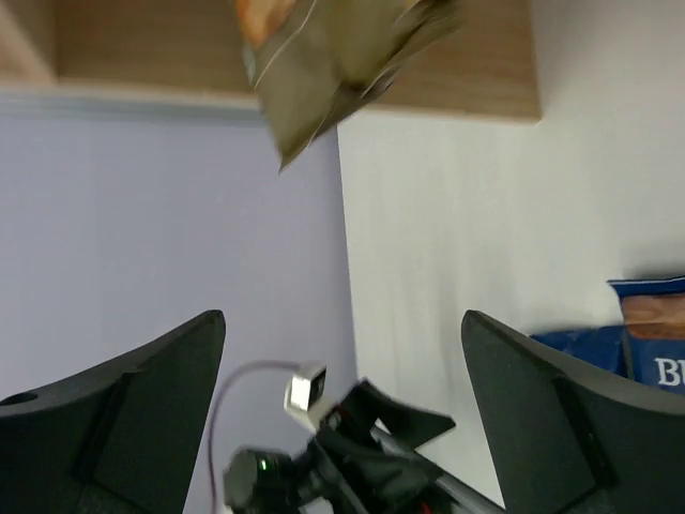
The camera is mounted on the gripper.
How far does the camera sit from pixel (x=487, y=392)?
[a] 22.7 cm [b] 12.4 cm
[b]
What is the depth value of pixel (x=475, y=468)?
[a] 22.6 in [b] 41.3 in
[a]
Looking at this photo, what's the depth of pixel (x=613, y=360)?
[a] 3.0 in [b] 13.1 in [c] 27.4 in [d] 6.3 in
[b]
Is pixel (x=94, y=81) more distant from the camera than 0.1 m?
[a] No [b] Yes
[b]
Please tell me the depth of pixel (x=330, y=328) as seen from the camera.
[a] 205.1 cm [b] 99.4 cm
[b]
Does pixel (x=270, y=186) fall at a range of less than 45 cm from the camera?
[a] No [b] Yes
[a]
